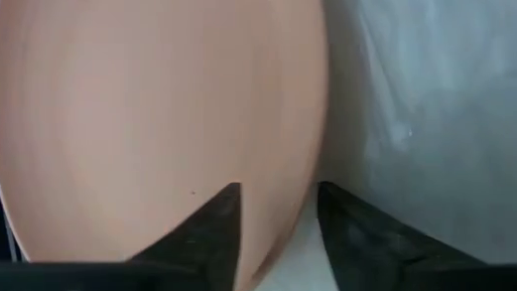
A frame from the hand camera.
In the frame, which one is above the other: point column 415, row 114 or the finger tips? point column 415, row 114
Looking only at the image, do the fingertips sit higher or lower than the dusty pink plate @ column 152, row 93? lower
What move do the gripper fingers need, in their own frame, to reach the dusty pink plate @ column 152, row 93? left 56 mm, up 28 mm, forward 48 mm
